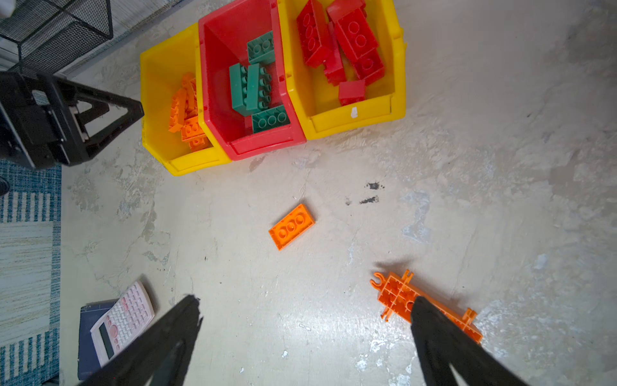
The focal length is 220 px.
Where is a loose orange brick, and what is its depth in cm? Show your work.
Location: (292, 226)
Endpoints: (273, 240), (309, 212)
Apparent size = sqrt((309 - 273)^2 + (240 - 212)^2) = 46 px
True size: about 6.5 cm
Depth = focal length * true size / apparent size = 220 * 6.5 / 46 = 31.1 cm
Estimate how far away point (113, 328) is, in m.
0.402
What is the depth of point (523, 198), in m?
0.225
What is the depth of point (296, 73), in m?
0.251
